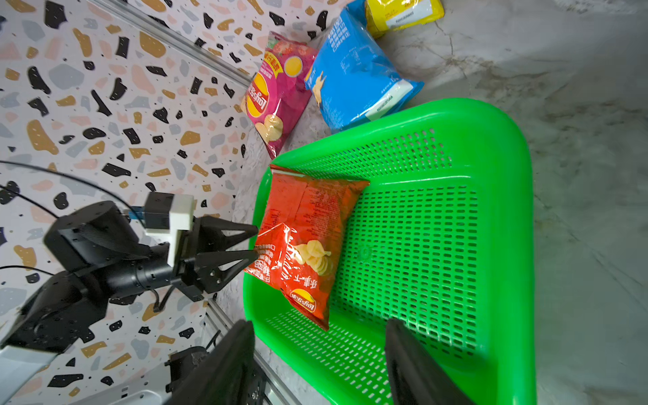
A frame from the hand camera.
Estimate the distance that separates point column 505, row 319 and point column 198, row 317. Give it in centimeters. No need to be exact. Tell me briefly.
I'd say 86 centimetres.
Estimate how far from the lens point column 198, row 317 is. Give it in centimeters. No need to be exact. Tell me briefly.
Close to 76 centimetres.
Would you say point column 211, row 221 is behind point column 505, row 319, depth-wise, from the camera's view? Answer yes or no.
Yes
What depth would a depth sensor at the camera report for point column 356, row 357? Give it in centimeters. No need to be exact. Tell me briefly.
Roughly 26 centimetres from the viewpoint.
